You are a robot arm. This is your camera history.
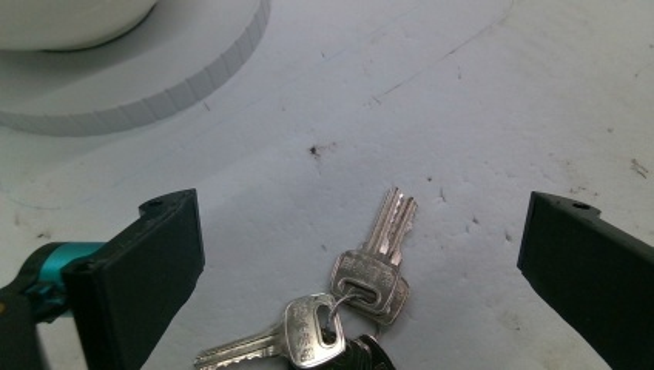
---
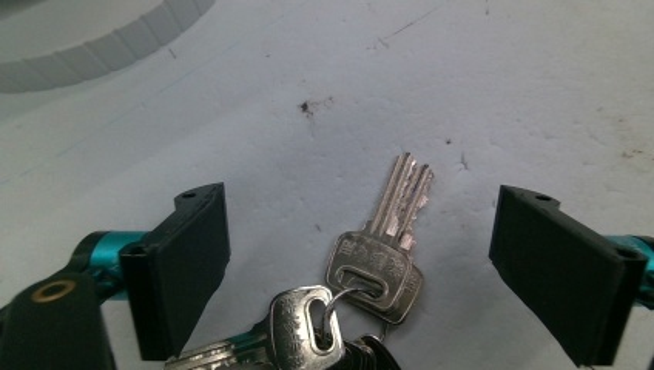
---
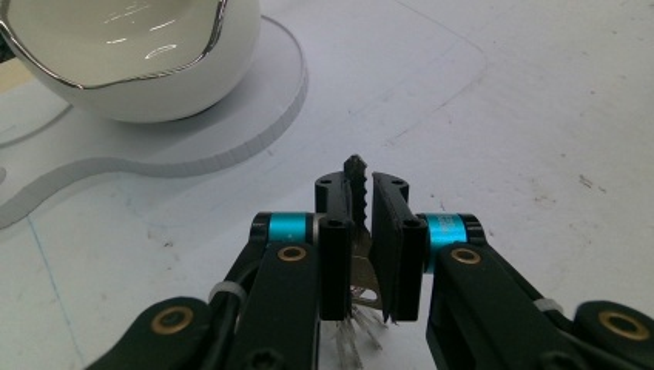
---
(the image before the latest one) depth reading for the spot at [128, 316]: 91 millimeters
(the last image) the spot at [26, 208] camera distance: 206 millimeters
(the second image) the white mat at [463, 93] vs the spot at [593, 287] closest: The spot at [593, 287]
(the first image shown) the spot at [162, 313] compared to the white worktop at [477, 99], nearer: The spot at [162, 313]
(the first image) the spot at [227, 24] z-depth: 165 millimeters
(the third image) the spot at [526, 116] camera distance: 236 millimeters
